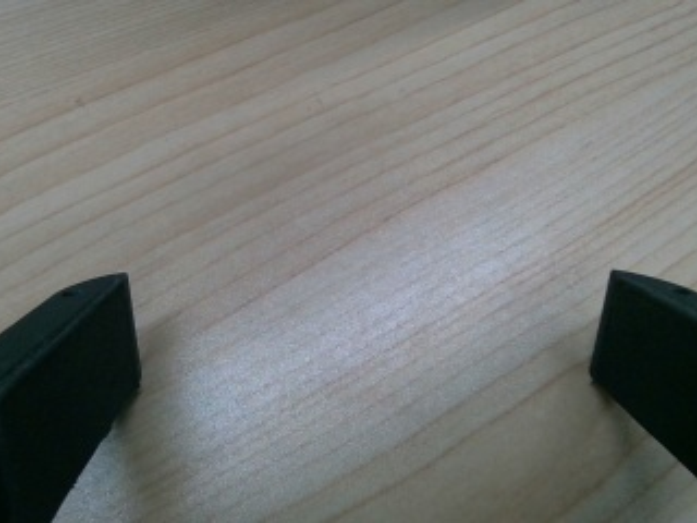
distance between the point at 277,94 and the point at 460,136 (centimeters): 4
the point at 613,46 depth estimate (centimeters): 13
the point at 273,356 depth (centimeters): 8
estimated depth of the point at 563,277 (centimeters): 10
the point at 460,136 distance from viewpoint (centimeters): 11
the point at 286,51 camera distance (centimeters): 12
